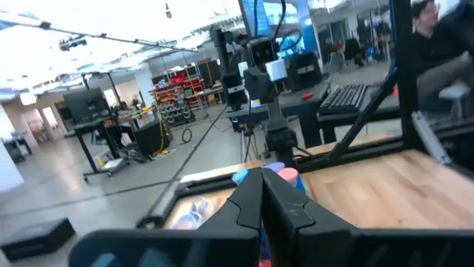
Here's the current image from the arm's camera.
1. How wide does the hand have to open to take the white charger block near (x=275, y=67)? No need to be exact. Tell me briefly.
Around 29 mm across.
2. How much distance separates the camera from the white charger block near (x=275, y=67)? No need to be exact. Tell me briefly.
Roughly 382 mm.
